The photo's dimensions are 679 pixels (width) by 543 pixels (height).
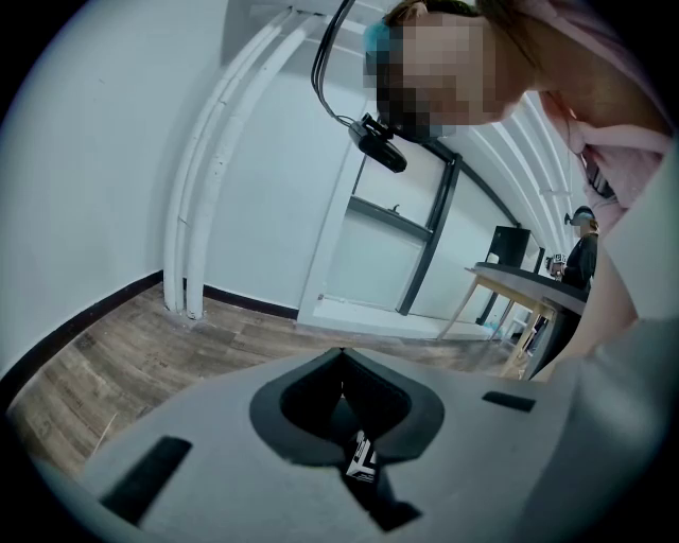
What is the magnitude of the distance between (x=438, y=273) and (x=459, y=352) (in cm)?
82.0

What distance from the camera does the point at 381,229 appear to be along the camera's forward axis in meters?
1.28

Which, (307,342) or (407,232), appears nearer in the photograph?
(307,342)

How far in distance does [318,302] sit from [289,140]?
104.8 cm

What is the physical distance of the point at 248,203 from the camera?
77.2 cm

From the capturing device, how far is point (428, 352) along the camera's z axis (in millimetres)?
1104

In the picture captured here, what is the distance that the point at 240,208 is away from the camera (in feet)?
2.53

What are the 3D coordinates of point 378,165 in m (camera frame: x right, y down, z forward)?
(0.317, -0.831, 1.138)

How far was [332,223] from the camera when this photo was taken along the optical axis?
885 millimetres

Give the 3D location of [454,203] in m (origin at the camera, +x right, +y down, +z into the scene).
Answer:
(1.151, -0.660, 1.324)

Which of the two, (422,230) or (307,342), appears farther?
(422,230)

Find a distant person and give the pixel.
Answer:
[580, 249]

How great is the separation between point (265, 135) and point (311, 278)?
0.86 meters

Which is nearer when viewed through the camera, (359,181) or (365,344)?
(365,344)

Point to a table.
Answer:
[519,280]

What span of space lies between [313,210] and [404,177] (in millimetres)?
902

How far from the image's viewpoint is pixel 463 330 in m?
1.53

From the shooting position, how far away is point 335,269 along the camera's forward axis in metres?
1.31

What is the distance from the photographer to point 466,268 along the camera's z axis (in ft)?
3.81
